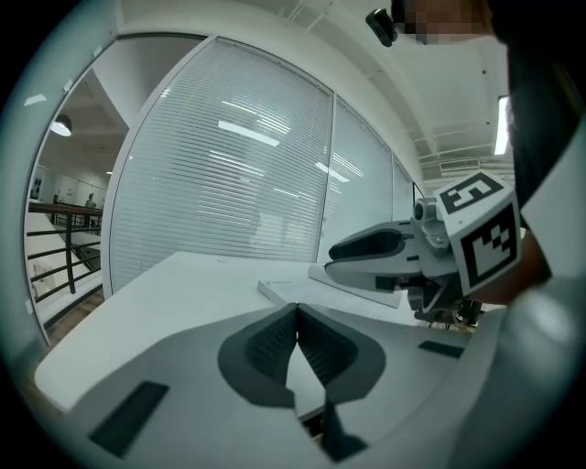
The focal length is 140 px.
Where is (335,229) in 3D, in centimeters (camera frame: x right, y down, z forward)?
(28.6, -3.0, 90.9)

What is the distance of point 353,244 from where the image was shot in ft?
0.56

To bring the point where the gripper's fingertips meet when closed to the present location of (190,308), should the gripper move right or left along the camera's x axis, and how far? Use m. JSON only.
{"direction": "left", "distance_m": 0.151}

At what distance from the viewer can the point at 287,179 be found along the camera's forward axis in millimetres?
709

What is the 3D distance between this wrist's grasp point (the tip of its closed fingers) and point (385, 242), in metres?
0.12

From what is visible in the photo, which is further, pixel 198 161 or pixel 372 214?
pixel 372 214

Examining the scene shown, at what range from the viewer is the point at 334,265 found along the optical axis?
0.493 feet

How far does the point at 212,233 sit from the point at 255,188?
0.918 ft

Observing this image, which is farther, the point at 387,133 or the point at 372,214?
the point at 387,133

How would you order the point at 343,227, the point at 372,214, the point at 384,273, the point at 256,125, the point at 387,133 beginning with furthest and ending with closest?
the point at 387,133 > the point at 372,214 > the point at 343,227 > the point at 256,125 > the point at 384,273

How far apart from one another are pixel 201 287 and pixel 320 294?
0.25m

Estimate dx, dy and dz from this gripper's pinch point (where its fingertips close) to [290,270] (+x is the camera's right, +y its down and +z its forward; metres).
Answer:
(-0.017, 0.084, 0.395)

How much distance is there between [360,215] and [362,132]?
0.85m

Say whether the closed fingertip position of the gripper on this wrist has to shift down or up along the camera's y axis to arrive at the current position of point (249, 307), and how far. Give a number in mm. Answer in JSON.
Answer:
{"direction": "down", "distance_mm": 65}

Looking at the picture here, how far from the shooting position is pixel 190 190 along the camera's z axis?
1.570ft

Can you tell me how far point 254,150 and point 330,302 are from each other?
2.304 feet

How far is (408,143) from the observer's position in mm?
1819

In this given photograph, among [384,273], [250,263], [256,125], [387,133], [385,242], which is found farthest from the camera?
[387,133]

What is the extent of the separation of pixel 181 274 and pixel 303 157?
2.631 ft

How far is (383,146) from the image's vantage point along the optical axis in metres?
1.33

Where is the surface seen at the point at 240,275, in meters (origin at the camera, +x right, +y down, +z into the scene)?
(-0.143, 0.113, 0.354)

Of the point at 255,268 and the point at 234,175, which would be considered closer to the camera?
the point at 255,268

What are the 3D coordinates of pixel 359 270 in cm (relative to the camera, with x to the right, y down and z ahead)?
(6.5, 3.7, 12.7)

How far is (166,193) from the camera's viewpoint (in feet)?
1.40

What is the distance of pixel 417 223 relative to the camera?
0.382 feet

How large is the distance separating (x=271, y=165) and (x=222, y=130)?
0.29 m

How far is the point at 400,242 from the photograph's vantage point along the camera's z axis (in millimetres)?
123
